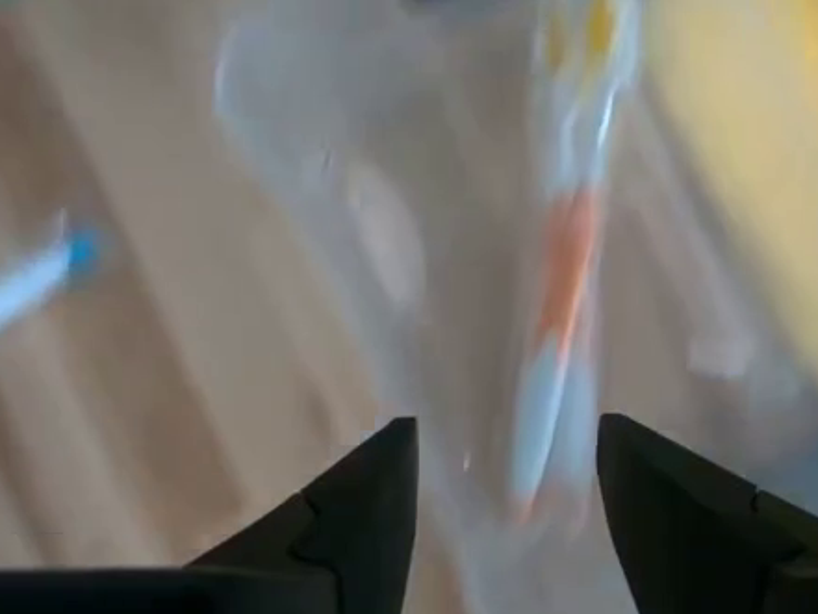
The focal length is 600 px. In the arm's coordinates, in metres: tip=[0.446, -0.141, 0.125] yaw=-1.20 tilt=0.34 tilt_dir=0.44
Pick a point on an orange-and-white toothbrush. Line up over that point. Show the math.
Orange-and-white toothbrush: pixel (557, 353)
Where the gripper would land: (495, 373)
Offset right in the picture ≈ 0.024 m
Offset up in the picture ≈ 0.008 m
Picture right, in the arm's axes = (cos(yaw), sin(yaw)) = (cos(-1.20), sin(-1.20)) = (0.362, -0.932)
Picture up, in the arm's axes = (-sin(yaw), cos(yaw)) = (0.932, 0.362)
Move = offset right · picture right + offset up · picture up = 0.024 · (0.362, -0.932) + 0.008 · (0.932, 0.362) = (0.016, -0.019) m
Goal = tip + move = (0.446, -0.141) + (0.016, -0.019) = (0.462, -0.160) m
Length of the move = √(0.016² + (-0.019)²) = 0.025 m
Lined up already (within 0.02 m)? 0.025 ≥ 0.02, so no
